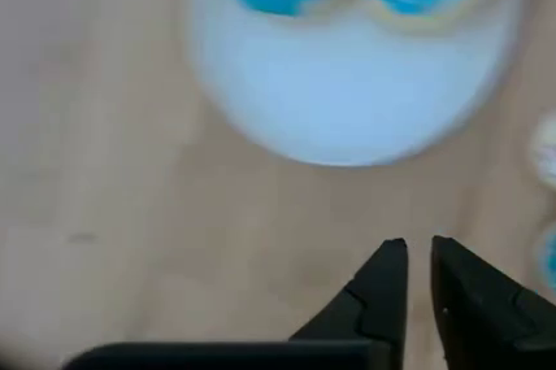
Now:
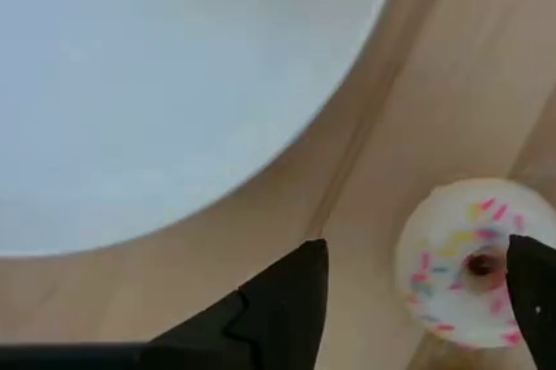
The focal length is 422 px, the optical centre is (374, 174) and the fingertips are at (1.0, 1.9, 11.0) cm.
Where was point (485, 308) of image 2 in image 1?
out of view
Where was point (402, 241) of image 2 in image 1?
[531, 143]
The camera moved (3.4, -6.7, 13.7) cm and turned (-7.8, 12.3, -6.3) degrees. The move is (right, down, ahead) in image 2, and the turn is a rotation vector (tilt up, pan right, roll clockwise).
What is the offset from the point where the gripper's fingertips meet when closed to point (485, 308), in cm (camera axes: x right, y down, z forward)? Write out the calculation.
Match in image 1: out of view, so can't triangulate
Depth ≈ 12.1 cm
Right of the camera = (x - centre x) · depth / focal length = (485 - 374) · 12.1 / 422 = 3.2 cm
Down from the camera = (y - centre y) · depth / focal length = (308 - 174) · 12.1 / 422 = 3.8 cm
From the fingertips = (right, down, depth) - fingertips = (3.2, 3.8, 12.1) - (1.0, 1.9, 11.0) = (2.2, 1.9, 1.1) cm
Between the fingers? no
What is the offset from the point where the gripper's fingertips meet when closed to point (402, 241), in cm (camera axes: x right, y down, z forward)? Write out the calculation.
Match in image 1: (531, 143)
Lens distortion: small
With the camera's turn undone = (531, 143) rotated by (7.8, -12.3, 6.3) degrees = (441, 100)
Shift in y = 100 - 241 = -141 px
Pixels from centre = 100 - 174 = -74 px
Depth = (focal length · move down - pixels from centre · move ahead) / shift = (422 · (-6.7) - (-74) · 13.7) / (-141) = (-2827.4 - (-1013.8)) / (-141) = -1813.6 / (-141) = 12.9 cm
Right of the camera = (x - centre x) · depth / focal length = (402 - 374) · 12.9 / 422 = 0.9 cm
Down from the camera = (y - centre y) · depth / focal length = (241 - 174) · 12.9 / 422 = 2.0 cm
From the fingertips = (right, down, depth) - fingertips = (0.9, 2.0, 12.9) - (1.0, 1.9, 11.0) = (-0.1, 0.1, 1.9) cm
Between the fingers? no
